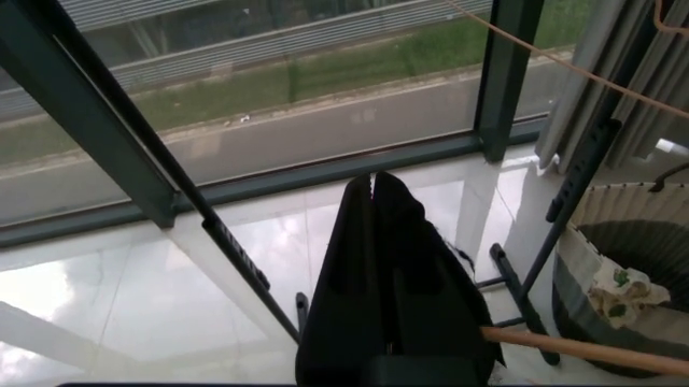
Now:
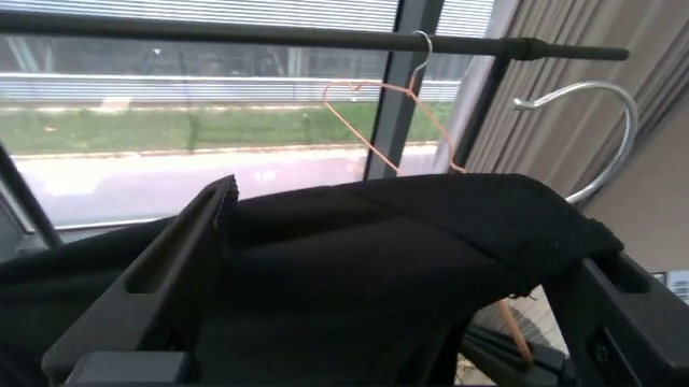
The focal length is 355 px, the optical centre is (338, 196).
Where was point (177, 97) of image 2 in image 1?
[272, 53]
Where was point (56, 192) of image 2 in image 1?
[191, 157]
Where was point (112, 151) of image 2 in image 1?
[226, 115]
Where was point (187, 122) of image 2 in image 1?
[285, 75]
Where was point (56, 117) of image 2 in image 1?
[179, 93]
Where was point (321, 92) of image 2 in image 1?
[412, 17]
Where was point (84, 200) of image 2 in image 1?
[212, 165]
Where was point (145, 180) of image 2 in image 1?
[257, 139]
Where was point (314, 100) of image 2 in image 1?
[406, 28]
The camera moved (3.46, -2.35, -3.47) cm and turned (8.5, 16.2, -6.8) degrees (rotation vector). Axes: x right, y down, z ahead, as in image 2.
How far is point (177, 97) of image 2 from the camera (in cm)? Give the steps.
Match in image 1: (272, 53)
Lens distortion: small
Without the rotation = (272, 53) rotated by (-8.5, -16.2, 6.8) degrees = (182, 88)
Parallax in y = 88 - 97 = -9 px, too small to triangulate
Depth by eye ~ 126.7 cm
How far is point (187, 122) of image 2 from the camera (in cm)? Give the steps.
Match in image 1: (285, 75)
Lens distortion: small
Without the rotation = (285, 75) rotated by (-8.5, -16.2, 6.8) degrees = (192, 113)
Parallax in y = 113 - 122 = -9 px, too small to triangulate
Depth by eye ~ 133.4 cm
